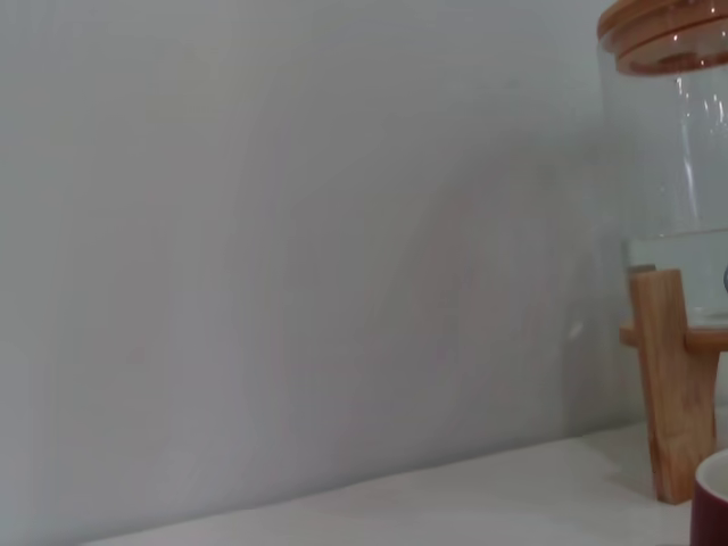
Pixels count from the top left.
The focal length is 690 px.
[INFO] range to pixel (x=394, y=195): 0.543 meters
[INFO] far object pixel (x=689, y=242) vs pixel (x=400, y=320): pixel (x=400, y=320)
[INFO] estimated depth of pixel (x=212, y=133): 0.503 meters
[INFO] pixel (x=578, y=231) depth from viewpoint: 0.591 meters
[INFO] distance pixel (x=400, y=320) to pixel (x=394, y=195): 0.099 meters
